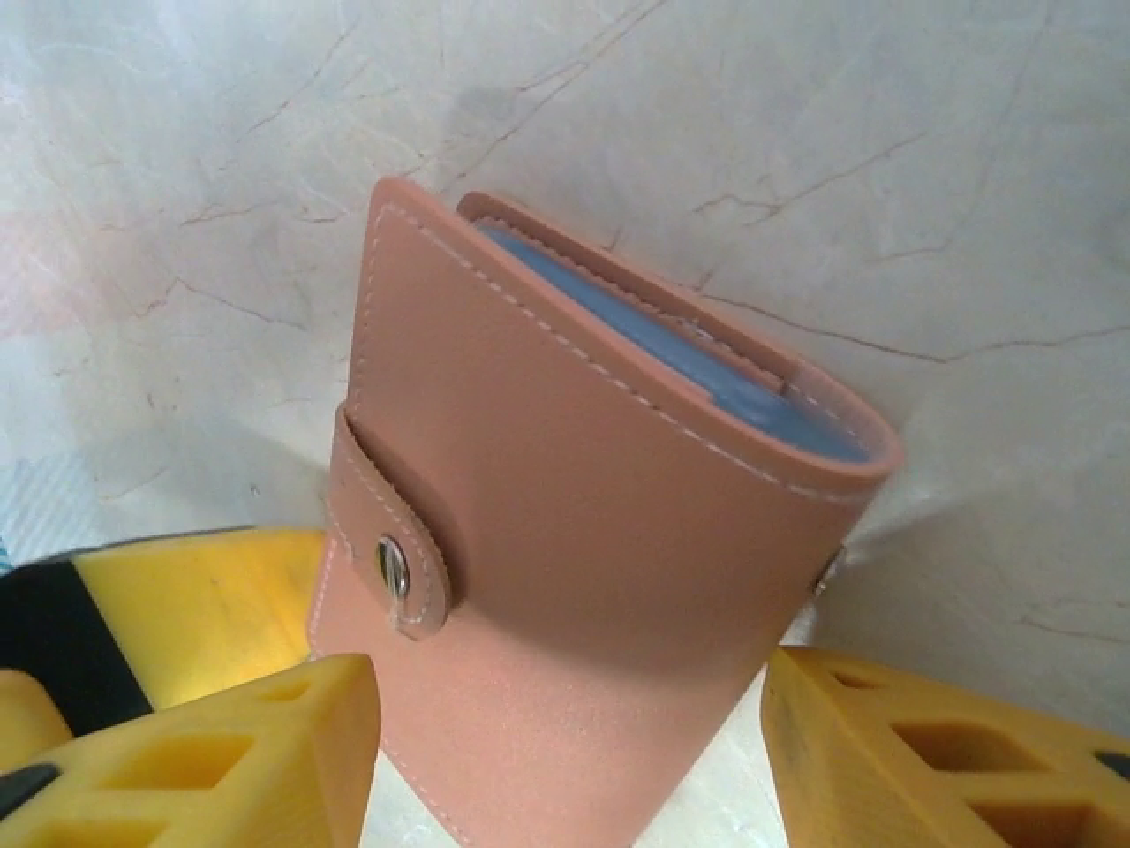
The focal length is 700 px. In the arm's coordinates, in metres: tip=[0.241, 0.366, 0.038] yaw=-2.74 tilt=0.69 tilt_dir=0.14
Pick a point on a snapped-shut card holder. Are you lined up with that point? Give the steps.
Snapped-shut card holder: pixel (583, 530)
Spot straight below the gripper: (577, 680)
Error right in the picture ≈ 0.003 m
Error up in the picture ≈ 0.024 m
Picture right, in the arm's axes = (cos(yaw), sin(yaw)) = (cos(-2.74), sin(-2.74)) = (-0.920, -0.391)
Picture up, in the arm's axes = (-sin(yaw), cos(yaw)) = (0.391, -0.920)
Move = error right × picture right + error up × picture up = 0.003 × (-0.920, -0.391) + 0.024 × (0.391, -0.920) = (0.007, -0.023) m
New position = tip + move = (0.241, 0.366) + (0.007, -0.023) = (0.248, 0.343) m
Length of the move = √(0.007² + (-0.023)²) = 0.024 m
Lined up (within 0.02 m)? 0.024 ≥ 0.02, so no
